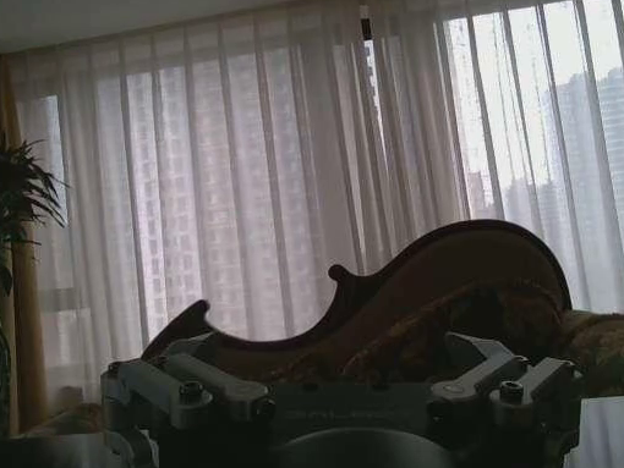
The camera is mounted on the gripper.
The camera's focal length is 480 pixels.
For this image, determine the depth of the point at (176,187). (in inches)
Somewhere near 97.9 inches.

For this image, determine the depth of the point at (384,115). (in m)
Looks like 2.398 metres.

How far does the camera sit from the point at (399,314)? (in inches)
Somewhere near 65.7 inches.

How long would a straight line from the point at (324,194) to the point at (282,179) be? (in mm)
Around 233 millimetres.

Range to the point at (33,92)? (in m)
That's 2.635 metres.

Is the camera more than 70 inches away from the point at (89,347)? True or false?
true

